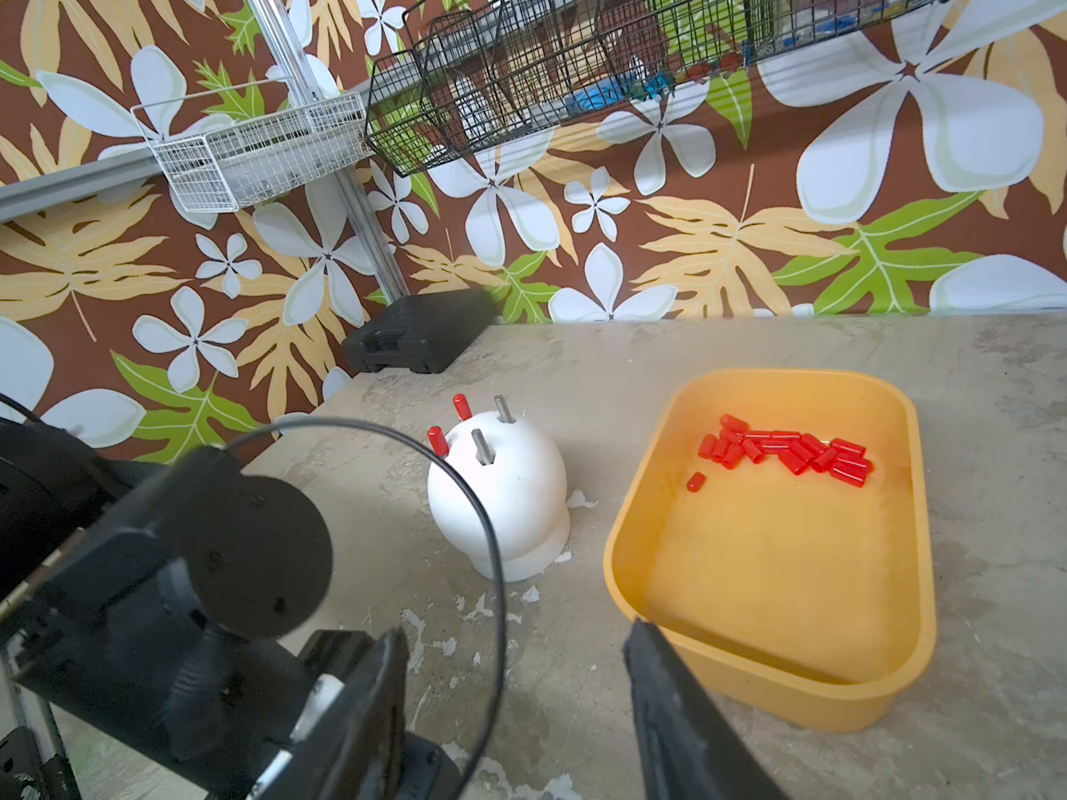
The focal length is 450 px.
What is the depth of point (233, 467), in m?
0.174
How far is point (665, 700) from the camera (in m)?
0.074
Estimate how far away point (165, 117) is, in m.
0.645
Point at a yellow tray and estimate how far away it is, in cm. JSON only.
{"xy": [782, 699], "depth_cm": 22.7}
